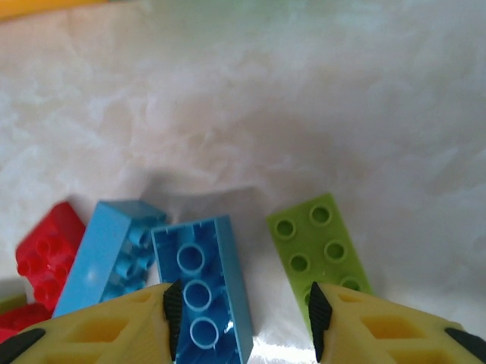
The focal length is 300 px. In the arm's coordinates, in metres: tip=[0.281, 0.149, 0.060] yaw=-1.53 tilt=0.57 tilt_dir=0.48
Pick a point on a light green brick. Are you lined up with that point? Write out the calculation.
Light green brick: at (319, 239)
Going straight down, the gripper lands at: (272, 265)
Gap right in the picture ~ 0.023 m
Gap up in the picture ~ 0.013 m
Picture right, in the arm's axes = (cos(yaw), sin(yaw)) = (cos(-1.53), sin(-1.53)) = (0.041, -0.999)
Picture up, in the arm's axes = (-sin(yaw), cos(yaw)) = (0.999, 0.041)
Move = gap right * picture right + gap up * picture up = 0.023 * (0.041, -0.999) + 0.013 * (0.999, 0.041) = (0.014, -0.022) m
Goal = tip + move = (0.281, 0.149) + (0.014, -0.022) = (0.295, 0.127) m
Length of the move = sqrt(0.014**2 + (-0.022)**2) = 0.026 m
Lined up (within 0.02 m)? 0.026 >= 0.02, so no
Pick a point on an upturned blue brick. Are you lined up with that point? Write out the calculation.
Upturned blue brick: at (201, 289)
Going straight down, the gripper lands at: (272, 265)
Gap right in the picture ~ -0.029 m
Gap up in the picture ~ -0.010 m
Picture right, in the arm's axes = (cos(yaw), sin(yaw)) = (cos(-1.53), sin(-1.53)) = (0.041, -0.999)
Picture up, in the arm's axes = (-sin(yaw), cos(yaw)) = (0.999, 0.041)
Move = gap right * picture right + gap up * picture up = -0.029 * (0.041, -0.999) + (-0.010) * (0.999, 0.041) = (-0.011, 0.029) m
Goal = tip + move = (0.281, 0.149) + (-0.011, 0.029) = (0.270, 0.178) m
Length of the move = sqrt((-0.011)**2 + 0.029**2) = 0.031 m
Lined up (within 0.02 m)? 0.031 >= 0.02, so no
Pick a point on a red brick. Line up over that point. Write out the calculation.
Red brick: at (45, 246)
Going straight down, the gripper lands at: (272, 265)
Gap right in the picture ~ -0.115 m
Gap up in the picture ~ 0.007 m
Picture right, in the arm's axes = (cos(yaw), sin(yaw)) = (cos(-1.53), sin(-1.53)) = (0.041, -0.999)
Picture up, in the arm's axes = (-sin(yaw), cos(yaw)) = (0.999, 0.041)
Move = gap right * picture right + gap up * picture up = -0.115 * (0.041, -0.999) + 0.007 * (0.999, 0.041) = (0.002, 0.115) m
Goal = tip + move = (0.281, 0.149) + (0.002, 0.115) = (0.283, 0.264) m
Length of the move = sqrt(0.002**2 + 0.115**2) = 0.115 m
Lined up already (within 0.02 m)? 0.115 >= 0.02, so no
